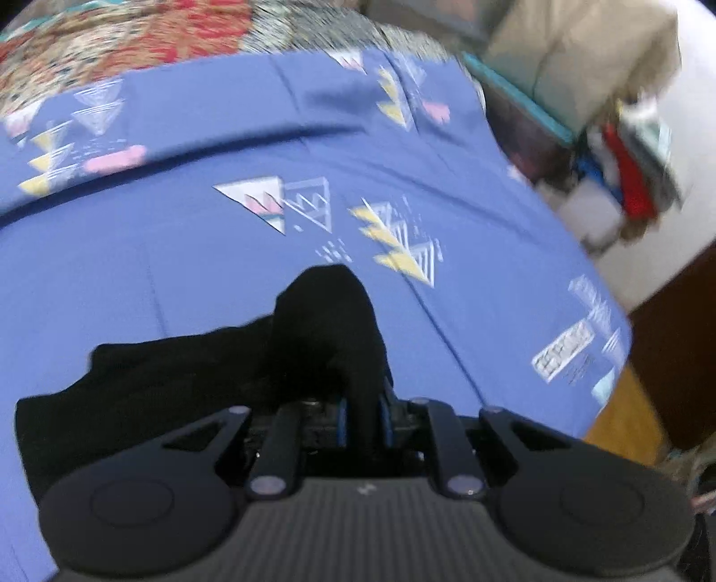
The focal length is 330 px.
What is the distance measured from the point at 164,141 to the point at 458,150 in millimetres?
486

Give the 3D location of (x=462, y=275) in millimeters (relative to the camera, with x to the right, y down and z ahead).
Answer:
(115, -43, 394)

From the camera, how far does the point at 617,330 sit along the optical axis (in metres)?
0.459

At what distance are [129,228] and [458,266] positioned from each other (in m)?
0.391

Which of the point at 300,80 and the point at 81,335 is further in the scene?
the point at 300,80

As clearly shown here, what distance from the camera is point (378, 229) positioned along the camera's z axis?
0.396m

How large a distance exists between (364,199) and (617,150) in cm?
51.8

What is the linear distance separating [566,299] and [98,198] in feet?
2.160

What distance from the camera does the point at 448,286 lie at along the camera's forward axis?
14.90 inches

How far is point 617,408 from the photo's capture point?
1.036 meters

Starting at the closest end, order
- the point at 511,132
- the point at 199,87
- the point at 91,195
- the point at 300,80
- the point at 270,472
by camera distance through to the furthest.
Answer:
the point at 270,472, the point at 91,195, the point at 199,87, the point at 300,80, the point at 511,132

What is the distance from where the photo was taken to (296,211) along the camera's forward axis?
0.377 m

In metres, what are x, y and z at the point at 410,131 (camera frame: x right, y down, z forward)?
(0.077, -0.318, 0.534)

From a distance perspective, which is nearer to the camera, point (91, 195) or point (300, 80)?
point (91, 195)

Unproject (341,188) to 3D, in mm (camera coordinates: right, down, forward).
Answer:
(-33, -159, 417)

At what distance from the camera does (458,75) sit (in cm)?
58.3

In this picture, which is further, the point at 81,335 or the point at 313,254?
the point at 313,254

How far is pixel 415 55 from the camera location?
1.813 ft

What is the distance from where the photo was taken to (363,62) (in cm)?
48.6

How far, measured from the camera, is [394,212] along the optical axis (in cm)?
42.0

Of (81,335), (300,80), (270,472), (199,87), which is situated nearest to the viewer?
(270,472)

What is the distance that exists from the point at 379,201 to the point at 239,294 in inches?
8.67

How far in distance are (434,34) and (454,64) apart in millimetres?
236
